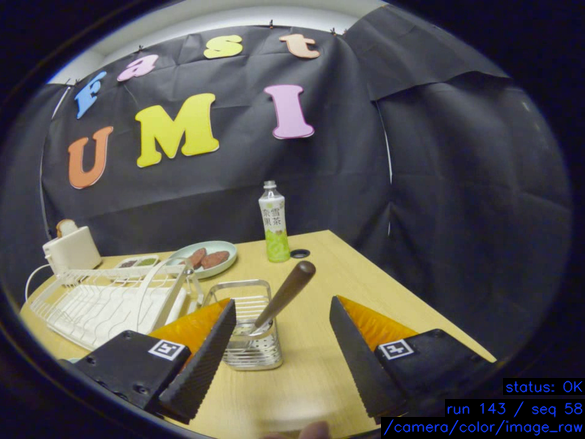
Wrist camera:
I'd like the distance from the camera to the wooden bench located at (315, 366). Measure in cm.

16.1 centimeters

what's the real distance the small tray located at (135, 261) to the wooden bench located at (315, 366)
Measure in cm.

61.7 centimeters

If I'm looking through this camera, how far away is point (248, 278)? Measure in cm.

39.2 centimeters

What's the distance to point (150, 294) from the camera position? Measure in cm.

29.9 centimeters

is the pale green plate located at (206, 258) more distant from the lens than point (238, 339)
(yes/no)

yes

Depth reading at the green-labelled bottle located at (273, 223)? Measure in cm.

43.9 centimeters

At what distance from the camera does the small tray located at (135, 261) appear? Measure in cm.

46.7 centimeters

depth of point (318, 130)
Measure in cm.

71.7 centimeters

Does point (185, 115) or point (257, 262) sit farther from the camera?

point (185, 115)

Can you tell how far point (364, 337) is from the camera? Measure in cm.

8.1 centimeters

